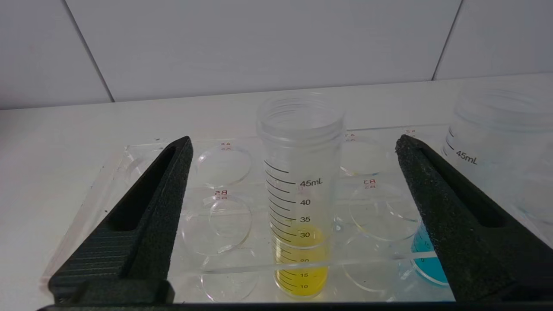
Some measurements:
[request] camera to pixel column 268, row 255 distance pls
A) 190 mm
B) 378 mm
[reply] A
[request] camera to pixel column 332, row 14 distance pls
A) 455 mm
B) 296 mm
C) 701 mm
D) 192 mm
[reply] B
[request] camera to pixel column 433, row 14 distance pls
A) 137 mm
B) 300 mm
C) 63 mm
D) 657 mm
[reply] B
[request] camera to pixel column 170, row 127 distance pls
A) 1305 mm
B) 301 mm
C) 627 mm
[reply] B
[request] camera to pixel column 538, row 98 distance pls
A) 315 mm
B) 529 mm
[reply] A
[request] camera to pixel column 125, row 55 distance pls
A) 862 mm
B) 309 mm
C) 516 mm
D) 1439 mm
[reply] B
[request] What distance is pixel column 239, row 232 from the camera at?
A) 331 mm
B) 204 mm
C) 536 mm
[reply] B
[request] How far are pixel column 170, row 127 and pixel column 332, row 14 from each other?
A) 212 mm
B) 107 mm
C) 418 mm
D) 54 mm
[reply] A
